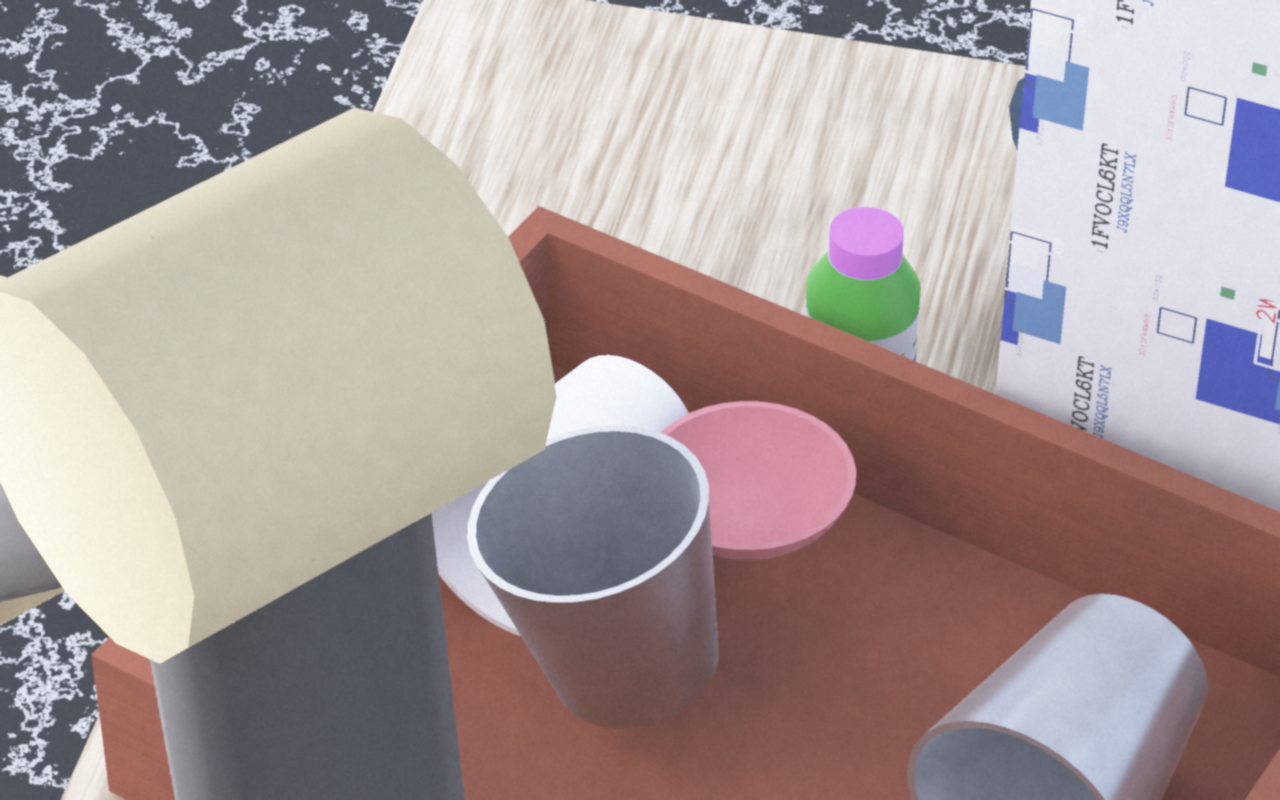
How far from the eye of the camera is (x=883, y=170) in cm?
178.5

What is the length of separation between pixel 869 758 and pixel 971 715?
0.338 ft

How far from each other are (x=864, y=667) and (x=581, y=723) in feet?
0.374

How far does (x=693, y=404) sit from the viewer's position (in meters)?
1.652

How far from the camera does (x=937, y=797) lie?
4.845 ft

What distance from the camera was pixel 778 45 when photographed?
6.071ft

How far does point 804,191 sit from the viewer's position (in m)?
1.774

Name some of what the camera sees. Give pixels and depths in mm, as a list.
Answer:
- cup (597, 542): 1512 mm

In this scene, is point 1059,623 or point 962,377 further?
point 962,377

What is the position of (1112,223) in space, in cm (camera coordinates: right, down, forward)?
(17.7, -6.6, 150.0)

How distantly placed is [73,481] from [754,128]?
0.957m

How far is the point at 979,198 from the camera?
1.772 meters

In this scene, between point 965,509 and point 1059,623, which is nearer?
point 1059,623

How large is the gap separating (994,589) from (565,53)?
0.388 metres

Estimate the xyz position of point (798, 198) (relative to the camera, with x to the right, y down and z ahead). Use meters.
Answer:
(0.070, -0.089, 1.771)

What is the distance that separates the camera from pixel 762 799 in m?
1.510

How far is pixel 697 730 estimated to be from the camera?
5.038 ft

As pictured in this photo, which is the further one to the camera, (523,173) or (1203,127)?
(523,173)
